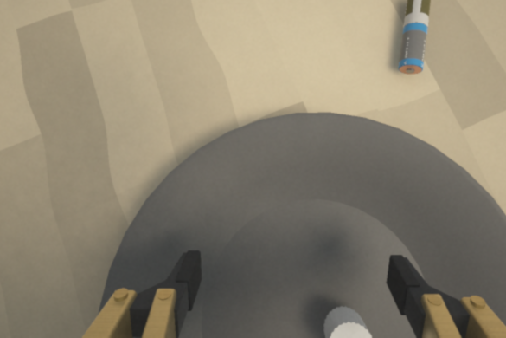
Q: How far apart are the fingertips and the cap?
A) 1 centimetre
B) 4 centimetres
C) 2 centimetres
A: B
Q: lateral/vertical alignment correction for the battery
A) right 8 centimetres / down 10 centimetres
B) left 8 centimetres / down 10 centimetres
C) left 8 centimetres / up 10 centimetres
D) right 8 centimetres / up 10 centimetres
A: D
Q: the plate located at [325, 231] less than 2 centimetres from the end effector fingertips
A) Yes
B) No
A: B
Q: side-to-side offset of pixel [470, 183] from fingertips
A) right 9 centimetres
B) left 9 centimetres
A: A
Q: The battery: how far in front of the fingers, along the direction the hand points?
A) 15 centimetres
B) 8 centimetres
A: B
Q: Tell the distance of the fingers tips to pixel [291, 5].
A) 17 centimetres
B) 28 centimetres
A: A
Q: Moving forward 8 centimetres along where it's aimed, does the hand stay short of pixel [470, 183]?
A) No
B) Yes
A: A
